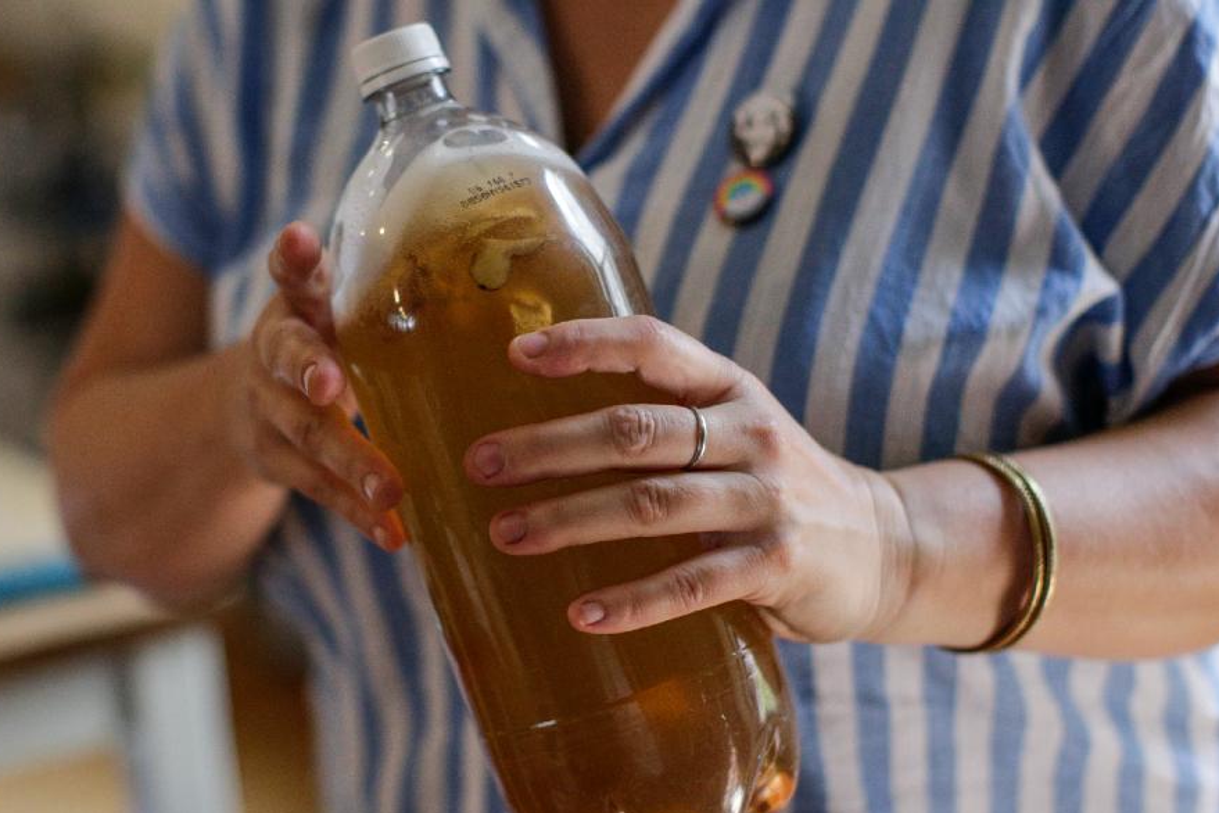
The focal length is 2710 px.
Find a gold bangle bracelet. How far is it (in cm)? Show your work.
Location: (1040, 550)
Edge pixels: (1021, 466), (1021, 638)
Apparent size = 638 - 466 = 172 px
True size ≈ 6.1 cm
Depth = focal length · true size / apparent size = 2710 · 6.1 / 172 = 96.1 cm
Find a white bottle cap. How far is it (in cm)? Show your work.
Location: (397, 57)
Edge pixels: (354, 72), (438, 42)
Apparent size = √((438 - 354)² + (72 - 42)²) = 89 px
True size ≈ 3.0 cm
Depth = focal length · true size / apparent size = 2710 · 3.0 / 89 = 91.3 cm
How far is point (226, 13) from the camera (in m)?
1.199
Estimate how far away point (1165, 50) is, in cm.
97.3
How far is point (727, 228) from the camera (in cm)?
102.7
